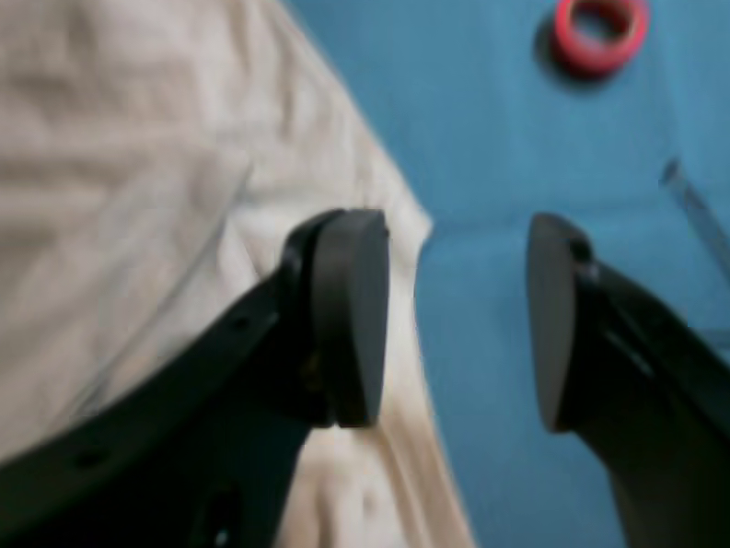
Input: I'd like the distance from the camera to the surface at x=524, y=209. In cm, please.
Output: Close to 23.7 cm.
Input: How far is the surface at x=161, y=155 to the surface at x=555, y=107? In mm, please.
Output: About 190 mm apart.
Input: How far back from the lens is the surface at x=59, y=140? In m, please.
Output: Somewhere near 0.254 m.
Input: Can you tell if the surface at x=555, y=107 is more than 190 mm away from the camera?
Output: Yep.
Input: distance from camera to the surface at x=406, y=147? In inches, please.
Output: Roughly 9.6 in.
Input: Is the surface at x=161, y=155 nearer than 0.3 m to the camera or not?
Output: Yep.
